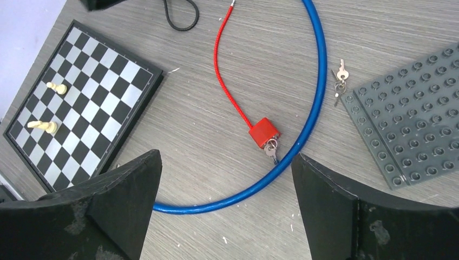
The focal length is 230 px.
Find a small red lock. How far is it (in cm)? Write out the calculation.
Pixel: (263, 132)
Edges: (254, 141), (273, 125)
Size in pixels = sqrt((273 - 254)^2 + (141 - 125)^2) = 25 px
Physical size ≈ 3.3 cm
Depth = focal length * physical size / size in pixels = 230 * 3.3 / 25 = 30.4 cm
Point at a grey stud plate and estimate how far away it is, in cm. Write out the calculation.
Pixel: (402, 108)
Edges: (398, 69), (445, 173)
Size in pixels = sqrt((445 - 398)^2 + (173 - 69)^2) = 114 px
Physical size ≈ 12.5 cm
Depth = focal length * physical size / size in pixels = 230 * 12.5 / 114 = 25.2 cm
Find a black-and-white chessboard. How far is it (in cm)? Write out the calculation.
Pixel: (112, 81)
Edges: (38, 178), (119, 46)
Size in pixels = sqrt((119 - 38)^2 + (178 - 46)^2) = 155 px
Physical size ≈ 31.1 cm
Depth = focal length * physical size / size in pixels = 230 * 31.1 / 155 = 46.1 cm
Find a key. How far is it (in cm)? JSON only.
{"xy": [343, 74], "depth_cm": 31.8}
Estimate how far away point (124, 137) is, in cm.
42.1
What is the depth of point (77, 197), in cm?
7.4
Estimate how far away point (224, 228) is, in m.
0.33
